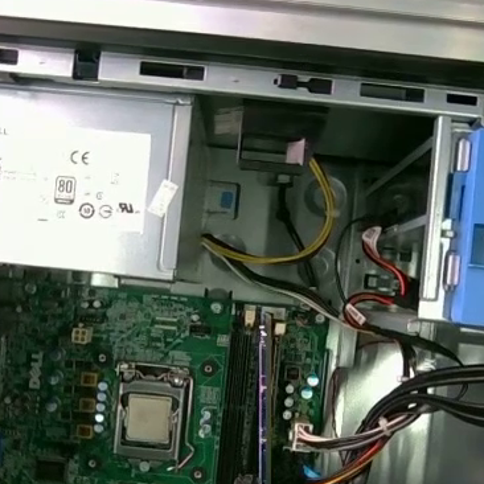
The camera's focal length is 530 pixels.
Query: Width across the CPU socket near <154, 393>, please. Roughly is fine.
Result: Approximately 48 millimetres
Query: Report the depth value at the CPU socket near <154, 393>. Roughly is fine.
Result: Approximately 363 millimetres
